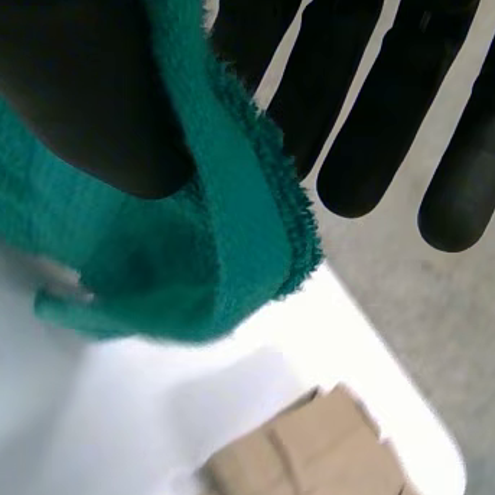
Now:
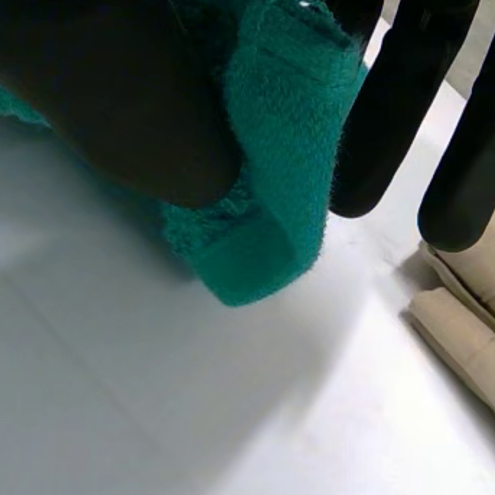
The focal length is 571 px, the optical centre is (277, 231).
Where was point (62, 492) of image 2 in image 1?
out of view
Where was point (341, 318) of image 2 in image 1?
out of view
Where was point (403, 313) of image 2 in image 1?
out of view
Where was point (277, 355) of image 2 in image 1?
out of view
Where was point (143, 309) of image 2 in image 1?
out of view
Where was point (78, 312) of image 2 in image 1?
out of view
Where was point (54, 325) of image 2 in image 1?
out of view
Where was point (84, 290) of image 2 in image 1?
out of view
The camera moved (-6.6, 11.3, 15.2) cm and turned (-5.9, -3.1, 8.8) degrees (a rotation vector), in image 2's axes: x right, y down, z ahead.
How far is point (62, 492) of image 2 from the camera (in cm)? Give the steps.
Same point in image 1: out of view, so can't triangulate
Depth by eye ≈ 12.4 cm
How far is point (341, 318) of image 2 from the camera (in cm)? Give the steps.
Same point in image 1: out of view, so can't triangulate
Depth by eye ≈ 20.8 cm
